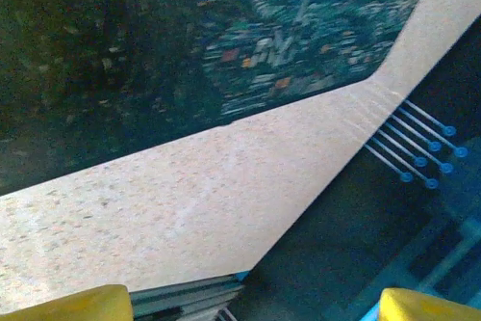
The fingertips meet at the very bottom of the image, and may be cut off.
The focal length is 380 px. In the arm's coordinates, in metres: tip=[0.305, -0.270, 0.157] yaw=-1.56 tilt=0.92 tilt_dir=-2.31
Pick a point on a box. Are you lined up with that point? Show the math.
Box: at (325, 14)
Going straight down, the gripper lands at: (121, 158)
Gap right in the picture ≈ 0.092 m
Gap up in the picture ≈ 0.004 m
Picture right, in the arm's axes = (cos(yaw), sin(yaw)) = (cos(-1.56), sin(-1.56)) = (0.011, -1.000)
Picture up, in the arm's axes = (-sin(yaw), cos(yaw)) = (1.000, 0.011)
Move = gap right · picture right + gap up · picture up = 0.092 · (0.011, -1.000) + 0.004 · (1.000, 0.011) = (0.005, -0.092) m
New position = tip + move = (0.305, -0.270) + (0.005, -0.092) = (0.310, -0.362) m
Length of the move = √(0.005² + (-0.092)²) = 0.092 m
Lined up (within 0.02 m)? 0.092 ≥ 0.02, so no
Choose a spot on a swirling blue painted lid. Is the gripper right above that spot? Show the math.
Swirling blue painted lid: at (277, 24)
Going straight down, the gripper lands at: (121, 158)
Gap right in the picture ≈ 0.066 m
Gap up in the picture ≈ 0.013 m
Picture right, in the arm's axes = (cos(yaw), sin(yaw)) = (cos(-1.56), sin(-1.56)) = (0.011, -1.000)
Picture up, in the arm's axes = (-sin(yaw), cos(yaw)) = (1.000, 0.011)
Move = gap right · picture right + gap up · picture up = 0.066 · (0.011, -1.000) + 0.013 · (1.000, 0.011) = (0.014, -0.066) m
New position = tip + move = (0.305, -0.270) + (0.014, -0.066) = (0.319, -0.336) m
Length of the move = √(0.014² + (-0.066)²) = 0.067 m
Lined up (within 0.02 m)? 0.067 ≥ 0.02, so no
